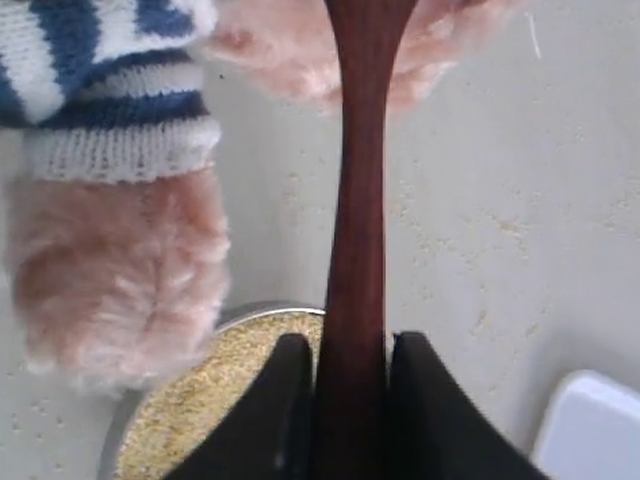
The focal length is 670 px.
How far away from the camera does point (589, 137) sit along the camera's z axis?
0.454 m

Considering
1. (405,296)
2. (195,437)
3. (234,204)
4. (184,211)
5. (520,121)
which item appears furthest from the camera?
(520,121)

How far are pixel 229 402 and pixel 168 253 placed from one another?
0.157m

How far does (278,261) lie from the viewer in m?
0.346

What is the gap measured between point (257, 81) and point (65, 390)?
18.8 cm

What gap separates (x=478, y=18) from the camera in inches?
5.80

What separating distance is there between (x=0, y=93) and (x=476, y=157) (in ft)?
1.031

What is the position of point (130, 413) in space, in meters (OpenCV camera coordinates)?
(-0.071, 0.065, 0.261)

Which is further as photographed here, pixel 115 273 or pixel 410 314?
pixel 410 314

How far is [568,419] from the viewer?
461 mm

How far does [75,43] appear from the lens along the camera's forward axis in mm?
133

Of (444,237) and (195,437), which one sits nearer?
(195,437)

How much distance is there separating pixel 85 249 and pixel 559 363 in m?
0.387

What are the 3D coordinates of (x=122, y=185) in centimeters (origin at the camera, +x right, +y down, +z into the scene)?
(-4.4, -1.2, 15.1)

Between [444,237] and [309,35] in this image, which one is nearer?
[309,35]

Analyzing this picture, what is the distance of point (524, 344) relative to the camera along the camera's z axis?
43.8 centimetres

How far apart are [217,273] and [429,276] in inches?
10.01

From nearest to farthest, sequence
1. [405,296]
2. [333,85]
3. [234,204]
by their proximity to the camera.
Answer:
[333,85]
[234,204]
[405,296]

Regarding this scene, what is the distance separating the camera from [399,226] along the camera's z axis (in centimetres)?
38.2

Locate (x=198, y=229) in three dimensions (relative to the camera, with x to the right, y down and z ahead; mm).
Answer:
(-28, -3, 156)

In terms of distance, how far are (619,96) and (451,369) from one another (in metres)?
0.233

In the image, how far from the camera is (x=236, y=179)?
33.2cm

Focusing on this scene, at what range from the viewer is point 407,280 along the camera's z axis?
1.273 ft
